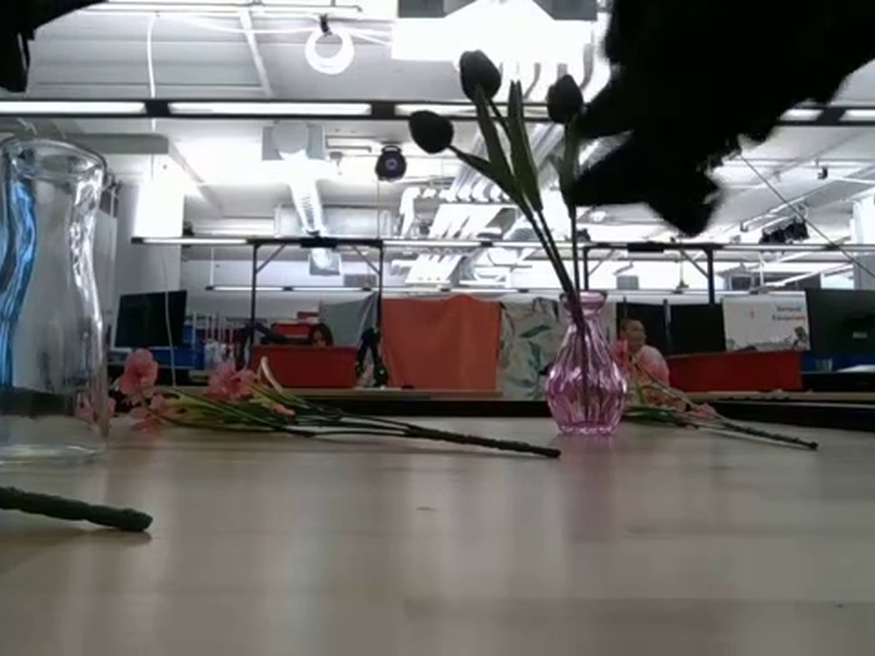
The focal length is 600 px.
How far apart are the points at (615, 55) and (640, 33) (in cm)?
2.1
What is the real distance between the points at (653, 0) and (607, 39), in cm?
3.5
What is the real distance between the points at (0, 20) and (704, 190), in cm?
47.2
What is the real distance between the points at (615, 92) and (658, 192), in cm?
6.5
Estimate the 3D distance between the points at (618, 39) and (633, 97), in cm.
10.3
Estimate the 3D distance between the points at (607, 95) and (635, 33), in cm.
9.5
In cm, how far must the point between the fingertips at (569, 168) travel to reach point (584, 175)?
2.5
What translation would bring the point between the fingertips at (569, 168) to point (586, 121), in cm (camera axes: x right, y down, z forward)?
0.0, -1.6, -2.0
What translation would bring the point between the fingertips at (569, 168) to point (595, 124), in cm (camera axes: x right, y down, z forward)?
0.3, -1.3, -2.3
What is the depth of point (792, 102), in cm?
28.4
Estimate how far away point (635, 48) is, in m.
0.33
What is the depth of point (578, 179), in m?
0.31
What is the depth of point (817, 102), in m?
0.30
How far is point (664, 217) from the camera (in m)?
0.36
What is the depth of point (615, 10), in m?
0.33
